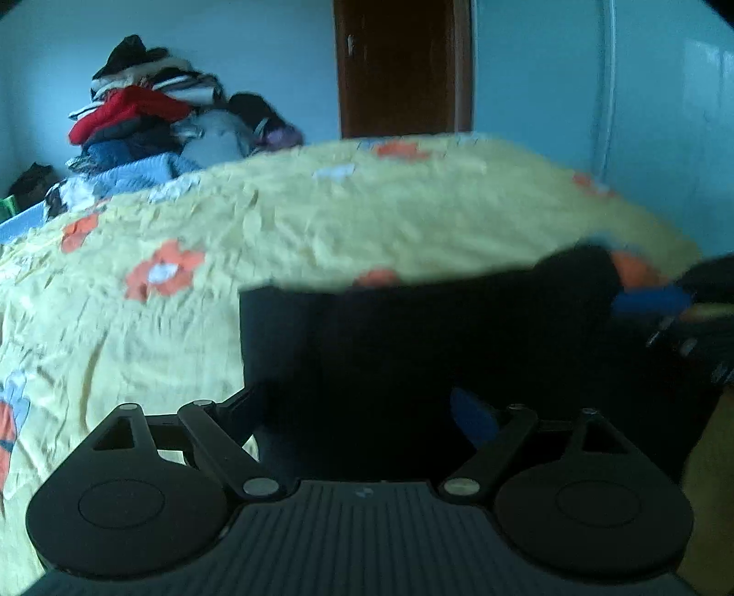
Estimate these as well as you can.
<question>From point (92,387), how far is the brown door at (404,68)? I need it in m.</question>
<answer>2.626 m</answer>
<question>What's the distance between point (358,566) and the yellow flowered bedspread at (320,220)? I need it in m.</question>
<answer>0.337 m</answer>
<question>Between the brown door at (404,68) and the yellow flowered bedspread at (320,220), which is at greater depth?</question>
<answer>The brown door</answer>
